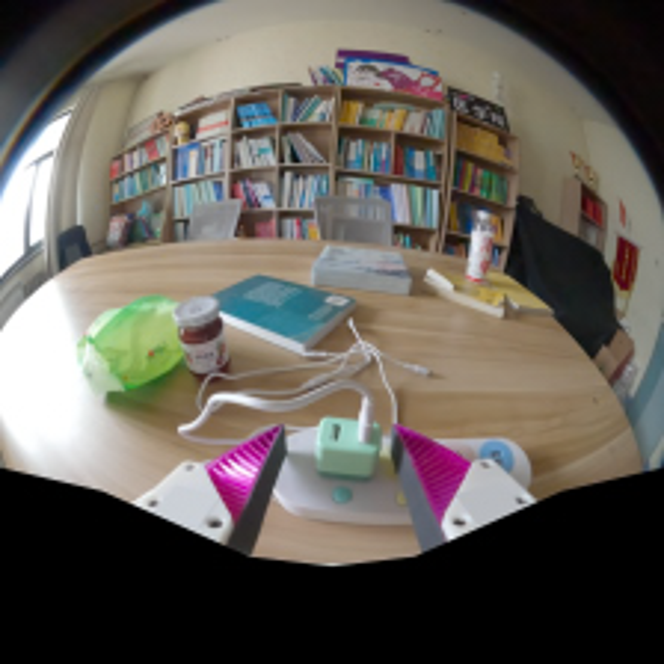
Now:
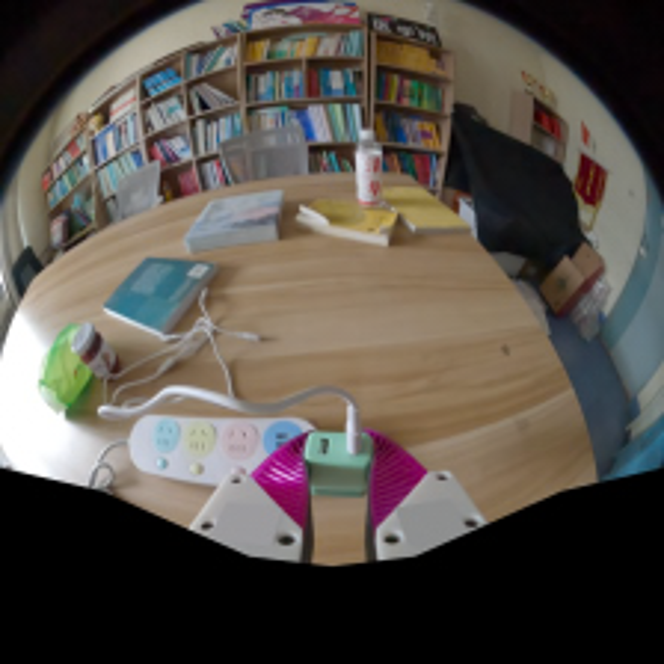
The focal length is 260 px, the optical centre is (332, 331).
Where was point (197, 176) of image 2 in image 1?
[275, 229]
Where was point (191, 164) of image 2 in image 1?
[271, 215]
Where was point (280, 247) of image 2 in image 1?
[411, 301]
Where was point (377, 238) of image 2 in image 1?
[494, 310]
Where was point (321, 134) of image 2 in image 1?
[401, 215]
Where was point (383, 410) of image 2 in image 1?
[541, 440]
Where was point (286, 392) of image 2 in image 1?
[465, 425]
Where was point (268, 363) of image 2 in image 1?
[441, 397]
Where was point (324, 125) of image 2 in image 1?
[405, 207]
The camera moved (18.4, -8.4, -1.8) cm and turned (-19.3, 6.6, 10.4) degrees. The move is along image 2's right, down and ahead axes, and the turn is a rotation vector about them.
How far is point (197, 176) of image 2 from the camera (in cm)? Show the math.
In image 1: (275, 229)
Lens distortion: too large to triangulate
Depth ≈ 141.8 cm
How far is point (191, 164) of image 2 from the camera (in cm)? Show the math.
In image 1: (271, 215)
Lens distortion: too large to triangulate
Depth ≈ 134.7 cm
